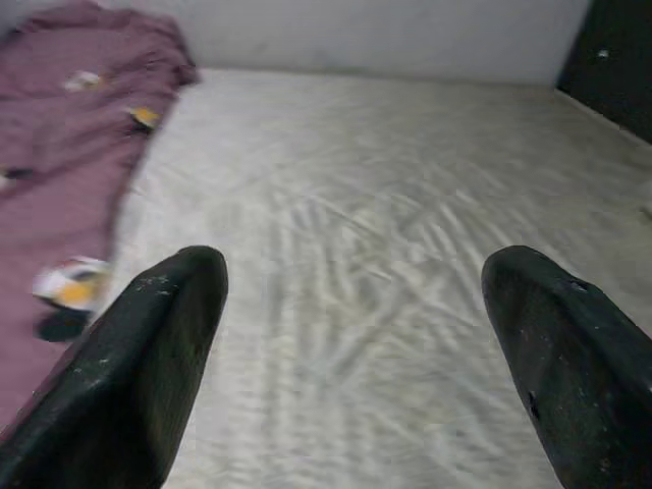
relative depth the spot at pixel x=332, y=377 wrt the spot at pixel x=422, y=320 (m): -0.075
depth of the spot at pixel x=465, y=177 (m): 0.846
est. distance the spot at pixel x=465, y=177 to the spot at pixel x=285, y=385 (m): 0.589
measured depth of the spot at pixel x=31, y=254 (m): 0.530
